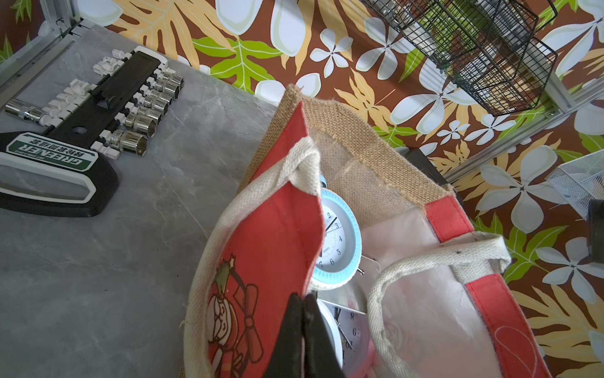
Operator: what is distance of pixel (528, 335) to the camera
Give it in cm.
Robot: 16.7 cm
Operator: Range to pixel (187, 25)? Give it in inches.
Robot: 16.9 in
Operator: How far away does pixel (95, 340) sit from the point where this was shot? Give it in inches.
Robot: 8.0 in
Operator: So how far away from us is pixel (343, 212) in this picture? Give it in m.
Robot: 0.199 m
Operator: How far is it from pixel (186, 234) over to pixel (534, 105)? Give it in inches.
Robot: 27.8 in
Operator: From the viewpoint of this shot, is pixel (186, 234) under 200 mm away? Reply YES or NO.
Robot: NO
